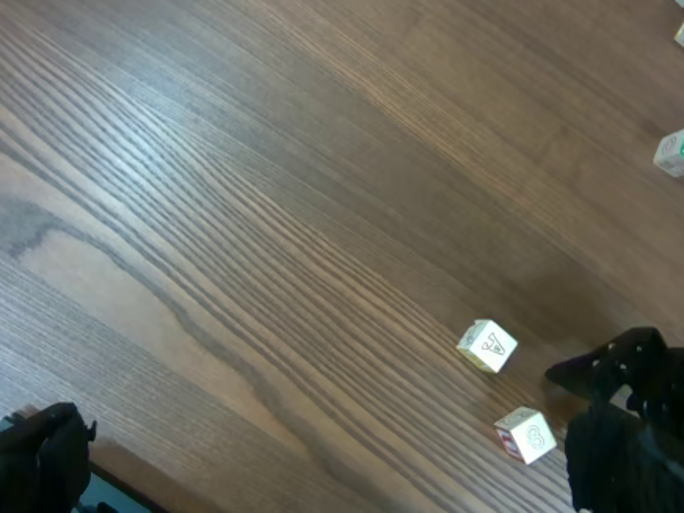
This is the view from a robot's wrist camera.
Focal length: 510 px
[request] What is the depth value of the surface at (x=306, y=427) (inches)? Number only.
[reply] 15.4
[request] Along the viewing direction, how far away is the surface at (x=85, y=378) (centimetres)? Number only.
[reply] 36.5
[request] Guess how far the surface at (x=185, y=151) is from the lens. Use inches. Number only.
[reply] 15.7
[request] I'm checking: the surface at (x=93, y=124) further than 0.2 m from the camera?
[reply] yep
